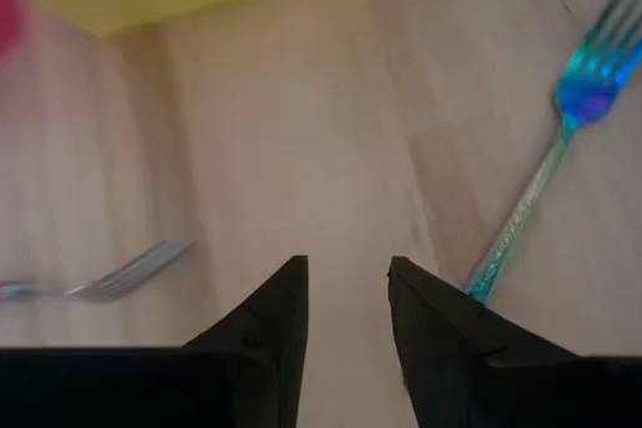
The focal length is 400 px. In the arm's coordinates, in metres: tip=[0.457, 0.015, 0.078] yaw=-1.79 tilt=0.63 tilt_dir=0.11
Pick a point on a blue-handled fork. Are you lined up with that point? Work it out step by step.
Blue-handled fork: at (633, 19)
Spot straight below the gripper: (384, 289)
Offset right in the image ~ 0.121 m
Offset up in the image ~ 0.120 m
Image right, in the arm's axes = (cos(yaw), sin(yaw)) = (cos(-1.79), sin(-1.79)) = (-0.217, -0.976)
Image up, in the arm's axes = (-sin(yaw), cos(yaw)) = (0.976, -0.217)
Move = offset right * image right + offset up * image up = 0.121 * (-0.217, -0.976) + 0.120 * (0.976, -0.217) = (0.091, -0.144) m
Target = tip + move = (0.457, 0.015) + (0.091, -0.144) = (0.548, -0.129) m
Distance to move = sqrt(0.091**2 + (-0.144)**2) = 0.170 m
Lined up (within 0.02 m)? 0.170 >= 0.02, so no
